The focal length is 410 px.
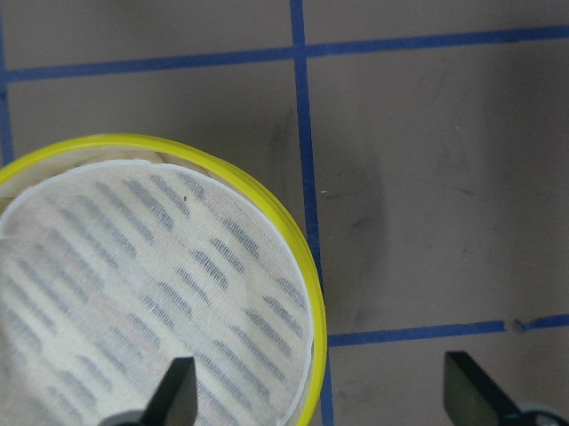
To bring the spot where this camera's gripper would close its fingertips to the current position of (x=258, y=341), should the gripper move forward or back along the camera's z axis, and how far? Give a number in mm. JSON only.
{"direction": "forward", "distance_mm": 95}

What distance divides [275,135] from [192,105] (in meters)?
0.071

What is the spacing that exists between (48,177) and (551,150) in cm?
37.1

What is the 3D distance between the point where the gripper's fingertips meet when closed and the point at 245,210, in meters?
0.108

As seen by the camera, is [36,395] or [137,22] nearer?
[36,395]

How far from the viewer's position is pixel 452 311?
13.45 inches

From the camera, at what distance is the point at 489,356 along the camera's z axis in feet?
1.127

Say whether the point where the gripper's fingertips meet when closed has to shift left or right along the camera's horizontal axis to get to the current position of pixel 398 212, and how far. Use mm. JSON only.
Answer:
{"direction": "right", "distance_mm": 79}

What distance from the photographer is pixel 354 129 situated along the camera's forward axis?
0.335 m

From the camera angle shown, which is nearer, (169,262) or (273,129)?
(169,262)

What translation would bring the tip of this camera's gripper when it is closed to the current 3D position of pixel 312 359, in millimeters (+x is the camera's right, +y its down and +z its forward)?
(2, 24, 71)

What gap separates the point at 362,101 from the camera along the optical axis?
1.096 feet

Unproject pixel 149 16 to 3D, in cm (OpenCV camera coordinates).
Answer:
(-11.2, -15.6, 32.8)

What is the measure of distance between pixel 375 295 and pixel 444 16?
0.234 meters

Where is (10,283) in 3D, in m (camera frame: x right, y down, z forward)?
(-0.172, 0.045, 0.252)

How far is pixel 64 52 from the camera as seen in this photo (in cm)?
32.9

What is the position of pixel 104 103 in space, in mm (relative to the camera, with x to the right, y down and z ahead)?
(-150, -86, 331)

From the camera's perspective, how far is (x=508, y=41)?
33.4 cm

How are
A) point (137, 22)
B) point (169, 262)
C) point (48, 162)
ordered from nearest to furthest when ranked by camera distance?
1. point (48, 162)
2. point (169, 262)
3. point (137, 22)

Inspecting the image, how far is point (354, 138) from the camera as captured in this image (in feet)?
1.100

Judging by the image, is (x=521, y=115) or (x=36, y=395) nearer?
(x=36, y=395)

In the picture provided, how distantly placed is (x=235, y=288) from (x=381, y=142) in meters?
0.172

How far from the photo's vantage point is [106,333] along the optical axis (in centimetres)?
25.4

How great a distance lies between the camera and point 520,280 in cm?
34.2

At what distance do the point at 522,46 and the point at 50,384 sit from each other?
1.394 ft

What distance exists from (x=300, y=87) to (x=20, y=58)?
0.226 meters

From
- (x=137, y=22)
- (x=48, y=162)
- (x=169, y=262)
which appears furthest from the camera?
(x=137, y=22)
